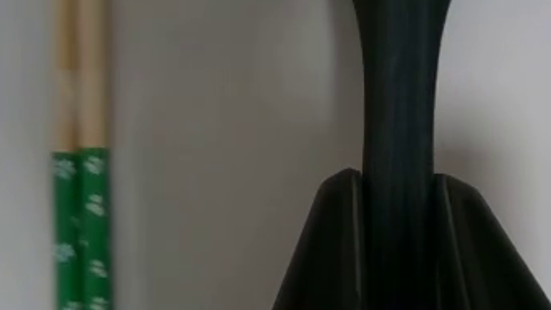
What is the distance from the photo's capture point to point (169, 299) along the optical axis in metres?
0.164

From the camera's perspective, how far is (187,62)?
0.170 metres

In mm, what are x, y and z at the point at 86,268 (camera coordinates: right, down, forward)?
(-52, 32, 158)

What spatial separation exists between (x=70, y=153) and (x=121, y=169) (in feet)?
0.046

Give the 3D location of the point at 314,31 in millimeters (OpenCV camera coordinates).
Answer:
(12, -37, 163)

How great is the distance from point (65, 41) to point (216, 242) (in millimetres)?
73

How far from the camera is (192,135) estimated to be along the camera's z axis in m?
0.168

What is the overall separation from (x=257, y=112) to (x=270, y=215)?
3.1 centimetres

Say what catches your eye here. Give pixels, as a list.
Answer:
- black utensil (400, 46)

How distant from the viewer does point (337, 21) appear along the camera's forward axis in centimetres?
16.2

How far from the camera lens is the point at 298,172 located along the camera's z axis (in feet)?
0.537

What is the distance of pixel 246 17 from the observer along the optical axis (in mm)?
167

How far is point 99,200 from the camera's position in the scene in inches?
6.35

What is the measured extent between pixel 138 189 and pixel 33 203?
0.031 metres

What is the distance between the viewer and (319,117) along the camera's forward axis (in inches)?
6.41
